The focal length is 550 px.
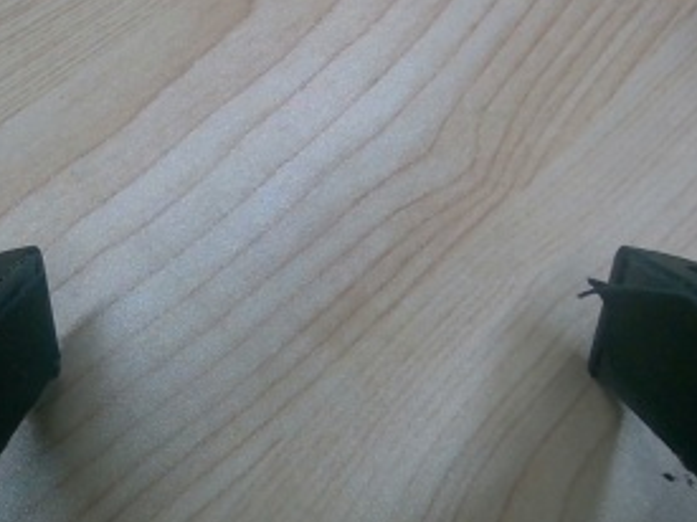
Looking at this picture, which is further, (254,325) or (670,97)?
(670,97)

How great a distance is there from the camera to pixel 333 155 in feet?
0.371

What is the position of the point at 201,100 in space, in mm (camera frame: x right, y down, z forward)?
(-32, -34, 115)

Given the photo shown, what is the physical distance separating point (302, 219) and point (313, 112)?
26mm

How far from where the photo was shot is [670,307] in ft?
0.249

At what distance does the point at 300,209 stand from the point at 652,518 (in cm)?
7.8

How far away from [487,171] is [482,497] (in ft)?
0.204

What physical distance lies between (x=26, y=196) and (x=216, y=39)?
2.15 inches

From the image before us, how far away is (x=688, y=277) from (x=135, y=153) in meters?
0.095

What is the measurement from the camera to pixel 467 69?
127mm

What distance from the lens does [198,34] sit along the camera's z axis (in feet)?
0.402

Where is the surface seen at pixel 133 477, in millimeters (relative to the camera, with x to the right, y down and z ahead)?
(-34, 35, 83)

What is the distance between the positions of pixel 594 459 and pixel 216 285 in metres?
0.070

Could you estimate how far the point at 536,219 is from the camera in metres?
0.113

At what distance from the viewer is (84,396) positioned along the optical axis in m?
0.087

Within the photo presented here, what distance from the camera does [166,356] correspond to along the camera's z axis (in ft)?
0.302

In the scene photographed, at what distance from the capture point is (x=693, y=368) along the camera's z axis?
0.241ft

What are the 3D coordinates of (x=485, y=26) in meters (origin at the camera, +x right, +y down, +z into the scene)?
(0.031, -0.054, 0.133)

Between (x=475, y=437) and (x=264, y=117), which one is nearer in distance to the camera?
(x=475, y=437)

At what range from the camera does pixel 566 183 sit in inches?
4.60
